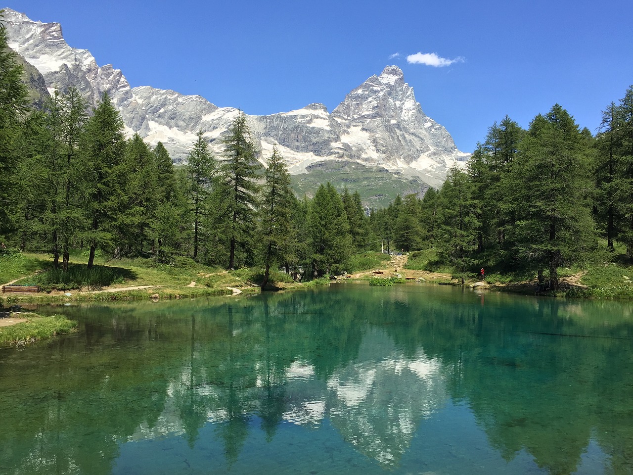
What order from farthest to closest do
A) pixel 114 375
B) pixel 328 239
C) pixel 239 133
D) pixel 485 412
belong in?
pixel 328 239 > pixel 239 133 > pixel 114 375 > pixel 485 412

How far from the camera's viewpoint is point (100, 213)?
3466 cm

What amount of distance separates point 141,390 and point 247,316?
557 inches

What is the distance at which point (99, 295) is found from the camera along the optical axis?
30.4 m

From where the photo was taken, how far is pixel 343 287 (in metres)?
50.8

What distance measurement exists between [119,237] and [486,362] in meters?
34.0

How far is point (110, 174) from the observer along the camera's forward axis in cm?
3434

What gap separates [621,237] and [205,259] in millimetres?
49381

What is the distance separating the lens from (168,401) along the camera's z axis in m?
11.0

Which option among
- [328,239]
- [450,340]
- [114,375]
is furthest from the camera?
[328,239]

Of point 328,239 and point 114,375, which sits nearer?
point 114,375

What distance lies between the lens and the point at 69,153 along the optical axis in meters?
31.9

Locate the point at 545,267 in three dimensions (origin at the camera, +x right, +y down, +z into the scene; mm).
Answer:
(24073, 3201, 38906)

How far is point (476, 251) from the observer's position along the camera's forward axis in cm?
5741

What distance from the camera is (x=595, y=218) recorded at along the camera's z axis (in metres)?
44.6

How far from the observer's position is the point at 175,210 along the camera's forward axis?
4766cm

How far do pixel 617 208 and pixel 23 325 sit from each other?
51337 millimetres

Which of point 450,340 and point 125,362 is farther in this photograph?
point 450,340

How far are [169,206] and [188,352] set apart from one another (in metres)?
36.7

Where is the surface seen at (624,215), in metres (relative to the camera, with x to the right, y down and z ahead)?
(33.34, -2.33, 40.03)

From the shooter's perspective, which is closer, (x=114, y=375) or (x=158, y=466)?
(x=158, y=466)

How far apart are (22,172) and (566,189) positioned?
4607 centimetres

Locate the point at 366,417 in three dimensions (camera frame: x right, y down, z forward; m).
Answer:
(1.39, 4.98, 10.23)
